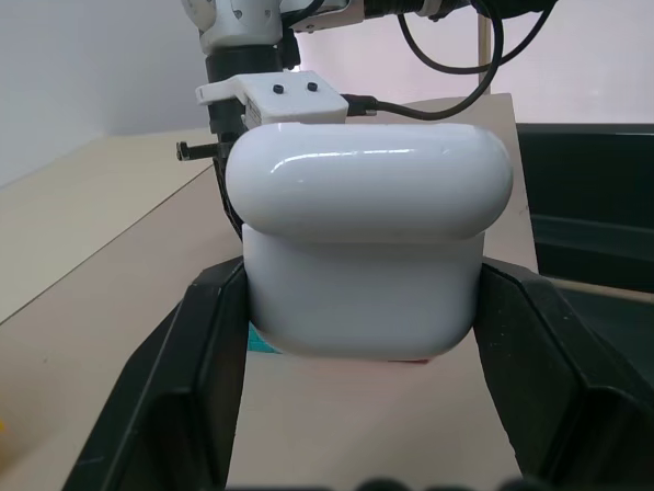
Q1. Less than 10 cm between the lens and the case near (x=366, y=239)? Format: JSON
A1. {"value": true}

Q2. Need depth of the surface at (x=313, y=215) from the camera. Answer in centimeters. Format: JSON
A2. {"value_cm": 7.3}

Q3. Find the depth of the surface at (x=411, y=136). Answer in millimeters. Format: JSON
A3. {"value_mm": 73}

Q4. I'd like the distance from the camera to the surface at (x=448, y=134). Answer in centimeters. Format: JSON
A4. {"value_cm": 7.3}

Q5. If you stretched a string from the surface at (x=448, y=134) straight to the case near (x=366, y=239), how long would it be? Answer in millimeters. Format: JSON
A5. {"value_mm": 22}

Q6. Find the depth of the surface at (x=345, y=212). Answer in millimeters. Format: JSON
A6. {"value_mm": 72}

